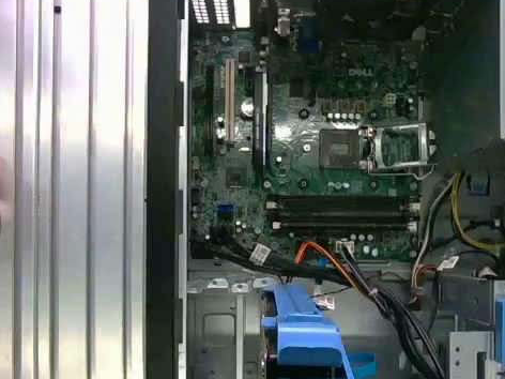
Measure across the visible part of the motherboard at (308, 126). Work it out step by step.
Actual span ≈ 20.7 cm
Endpoints: (305, 239), (312, 36)
Apparent span = √((312 − 305)² + (239 − 36)²) = 203 px
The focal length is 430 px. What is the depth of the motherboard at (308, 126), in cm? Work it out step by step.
Depth = focal length × actual span / apparent span = 430 × 20.7 / 203 = 43.8 cm
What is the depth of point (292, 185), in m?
0.455
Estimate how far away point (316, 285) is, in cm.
41.5
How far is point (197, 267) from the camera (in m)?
0.448
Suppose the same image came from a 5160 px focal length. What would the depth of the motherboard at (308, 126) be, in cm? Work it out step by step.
Depth = focal length × actual span / apparent span = 5160 × 20.7 / 203 = 526.2 cm
